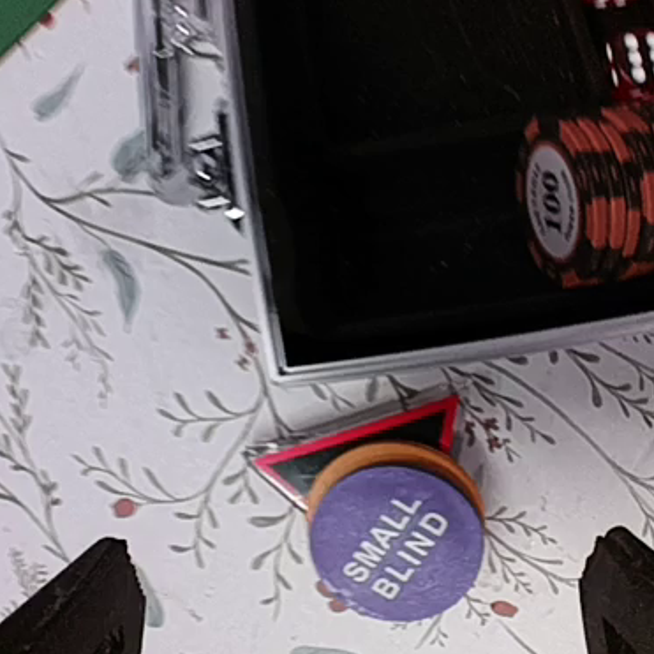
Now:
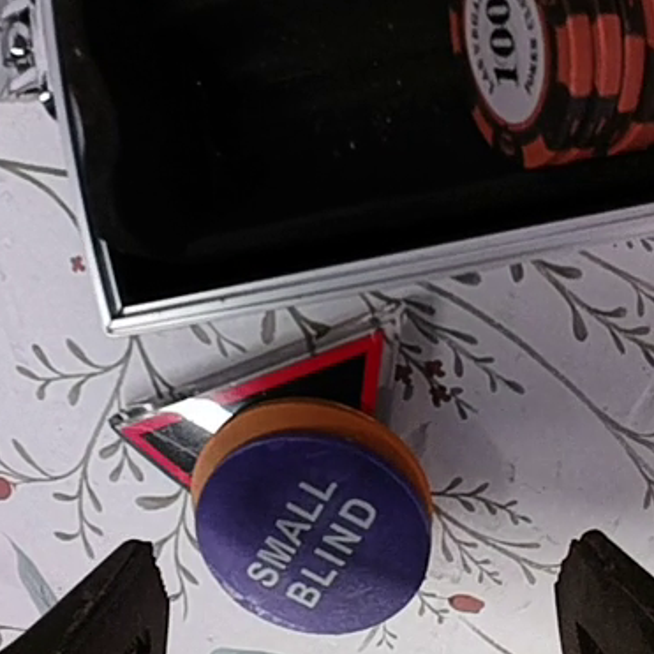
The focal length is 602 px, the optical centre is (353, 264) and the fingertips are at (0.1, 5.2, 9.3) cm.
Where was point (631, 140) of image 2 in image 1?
[633, 272]
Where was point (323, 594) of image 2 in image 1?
[401, 588]
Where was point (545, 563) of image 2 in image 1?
[566, 577]
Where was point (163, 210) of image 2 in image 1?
[318, 303]
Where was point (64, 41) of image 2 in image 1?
[257, 181]
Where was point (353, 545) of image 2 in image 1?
[428, 548]
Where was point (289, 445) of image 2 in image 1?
[387, 472]
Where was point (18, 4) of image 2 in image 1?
[209, 143]
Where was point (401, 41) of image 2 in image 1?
[480, 190]
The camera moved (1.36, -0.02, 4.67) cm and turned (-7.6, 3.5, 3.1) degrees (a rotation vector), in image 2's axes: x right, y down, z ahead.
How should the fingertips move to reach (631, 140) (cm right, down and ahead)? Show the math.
Match in image 1: (633, 272)
Lens distortion: too large to triangulate
Depth ≈ 7.6 cm
Right of the camera ≈ 3.8 cm
Down from the camera ≈ -1.7 cm
Offset = (right, down, depth) − fingertips = (3.8, -1.7, 7.6) − (0.1, 5.2, 9.3) = (3.7, -6.9, -1.7) cm
Between the fingers? no
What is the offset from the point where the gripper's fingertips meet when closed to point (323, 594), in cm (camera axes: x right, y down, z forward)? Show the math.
Match in image 1: (401, 588)
Lens distortion: large, but it mostly cancels out here
Without the rotation = (401, 588) rotated by (7.6, -3.5, -3.1) degrees = (377, 489)
Parallax in y = 489 − 594 = -105 px
Pixels from centre = 489 − 264 = 225 px
Depth = (focal length × move down − pixels from centre × move ahead) ÷ parallax = (602 × (-0.02) − 225 × 4.67) ÷ (-105) = (-12.04 − 1050.75) ÷ (-105) = -1062.79 ÷ (-105) = 10.1 cm
Right of the camera ≈ -0.6 cm
Down from the camera ≈ 6.2 cm
Offset = (right, down, depth) − fingertips = (-0.6, 6.2, 10.1) − (0.1, 5.2, 9.3) = (-0.7, 1.0, 0.8) cm
Between the fingers? maybe
